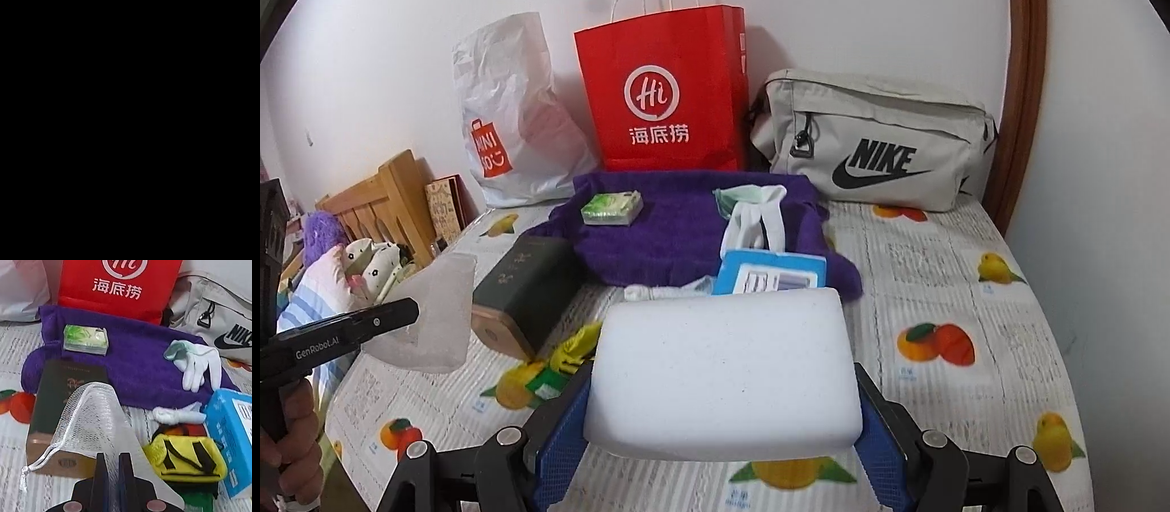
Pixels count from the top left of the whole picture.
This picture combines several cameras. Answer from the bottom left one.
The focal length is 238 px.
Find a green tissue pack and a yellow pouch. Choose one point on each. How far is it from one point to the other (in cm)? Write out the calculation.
Green tissue pack: at (85, 338), depth ≈ 39.0 cm
Yellow pouch: at (186, 456), depth ≈ 27.8 cm
Difference in the image plane ≈ 22.0 cm
Depth difference = 39.0 − 27.8 = 11.2 cm
Total distance = √(difference in the image plane² + depth difference²) = √(22.0² + 11.2²) = 24.7 cm
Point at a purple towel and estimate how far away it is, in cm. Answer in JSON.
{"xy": [138, 360], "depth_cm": 43.3}
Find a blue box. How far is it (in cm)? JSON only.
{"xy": [246, 440], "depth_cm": 27.1}
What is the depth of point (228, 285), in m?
0.460
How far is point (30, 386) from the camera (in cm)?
30.0
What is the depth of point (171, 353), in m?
0.444
